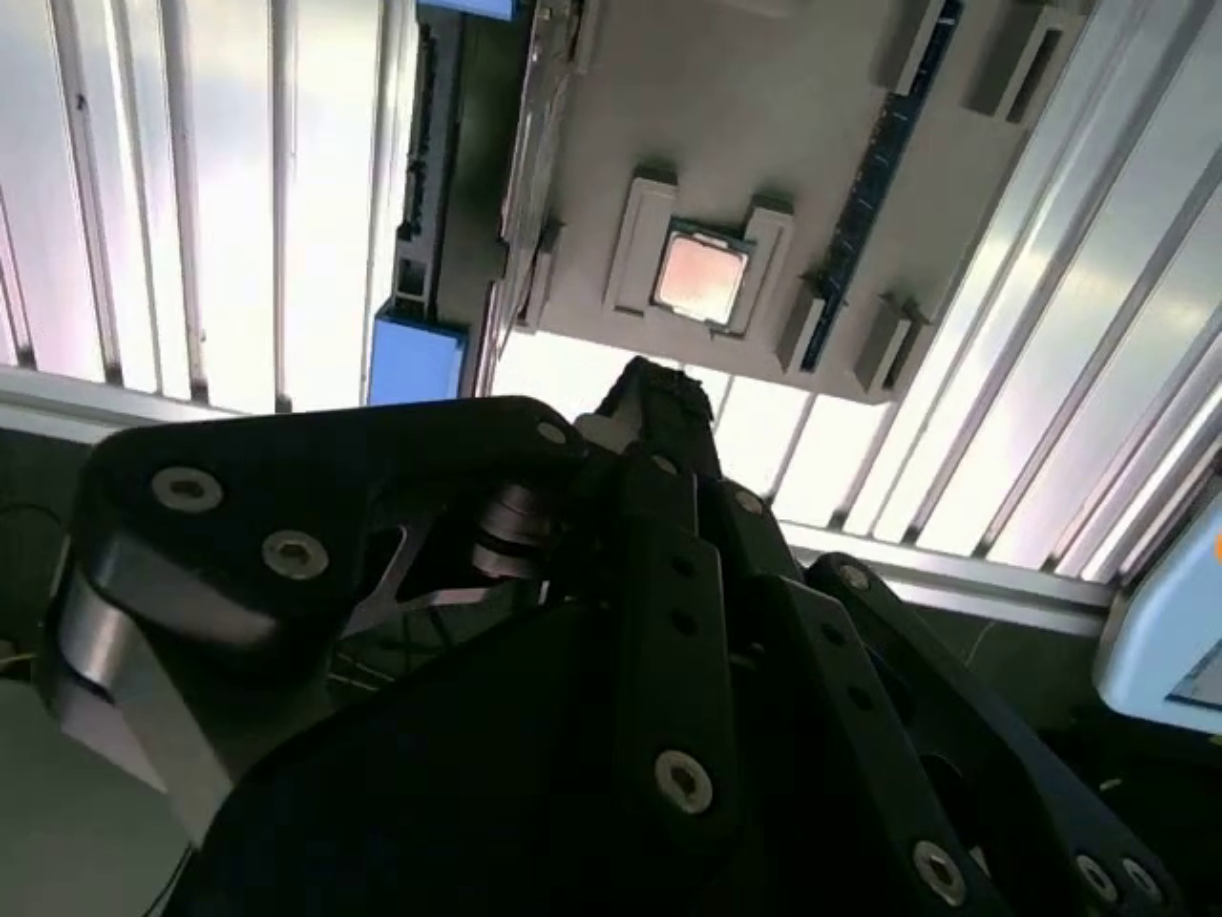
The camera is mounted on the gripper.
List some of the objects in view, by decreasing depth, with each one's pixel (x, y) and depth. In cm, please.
1. blue plastic part: [1159, 656], 38.5 cm
2. square CPU chip: [701, 276], 30.5 cm
3. blue plastic part: [898, 117], 26.5 cm
4. blue plastic part: [411, 362], 17.1 cm

